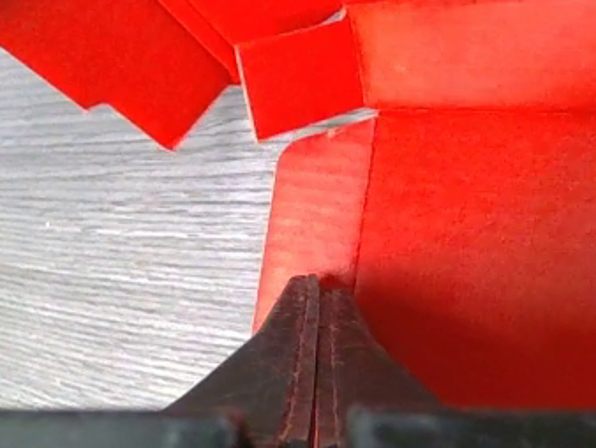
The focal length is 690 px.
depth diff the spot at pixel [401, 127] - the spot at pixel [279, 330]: 33 mm
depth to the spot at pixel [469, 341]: 132 mm
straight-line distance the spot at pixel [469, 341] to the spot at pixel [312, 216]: 47 mm
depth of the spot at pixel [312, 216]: 158 mm
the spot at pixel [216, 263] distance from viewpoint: 179 mm
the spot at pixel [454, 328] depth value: 134 mm
